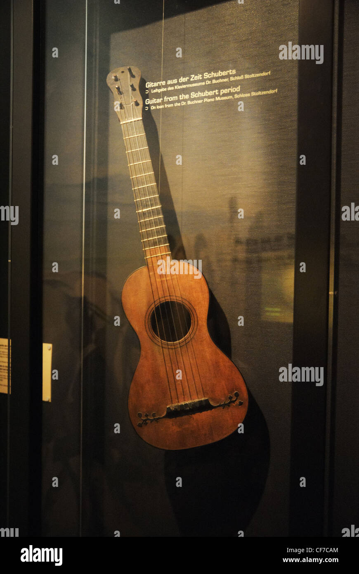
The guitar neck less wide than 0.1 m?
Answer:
yes
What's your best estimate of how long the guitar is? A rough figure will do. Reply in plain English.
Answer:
In real life, the guitar is about 0.9 m long.
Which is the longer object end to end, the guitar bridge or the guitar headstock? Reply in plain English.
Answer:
Size-wise, of the guitar bridge and the guitar headstock, the bigger one is the guitar bridge.
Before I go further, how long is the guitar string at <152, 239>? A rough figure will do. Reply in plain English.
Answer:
Lengthwise, the guitar string at <152, 239> comes in at around 0.7 m.
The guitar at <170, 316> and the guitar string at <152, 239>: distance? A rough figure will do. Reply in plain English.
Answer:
The guitar at <170, 316> and the guitar string at <152, 239> are 0.2 m apart.
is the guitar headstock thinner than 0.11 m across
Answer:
yes
